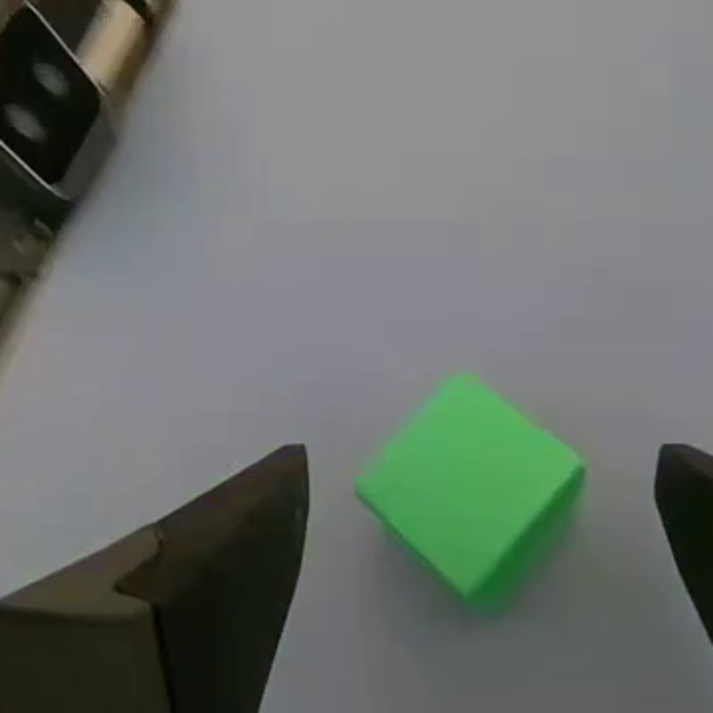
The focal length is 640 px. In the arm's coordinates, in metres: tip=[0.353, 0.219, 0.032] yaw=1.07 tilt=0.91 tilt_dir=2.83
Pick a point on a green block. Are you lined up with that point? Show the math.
Green block: at (472, 488)
Going straight down, the gripper lands at: (491, 491)
Offset right in the picture ~ -0.004 m
Offset up in the picture ~ 0.000 m
Picture right, in the arm's axes = (cos(yaw), sin(yaw)) = (cos(1.07), sin(1.07)) = (0.480, 0.877)
Picture up, in the arm's axes = (-sin(yaw), cos(yaw)) = (-0.877, 0.480)
Move = offset right * picture right + offset up * picture up = -0.004 * (0.480, 0.877) + 0.000 * (-0.877, 0.480) = (-0.002, -0.004) m
Goal = tip + move = (0.353, 0.219) + (-0.002, -0.004) = (0.351, 0.215) m
Length of the move = sqrt((-0.002)**2 + (-0.004)**2) = 0.004 m
Lined up (within 0.02 m)? 0.004 < 0.02, so yes
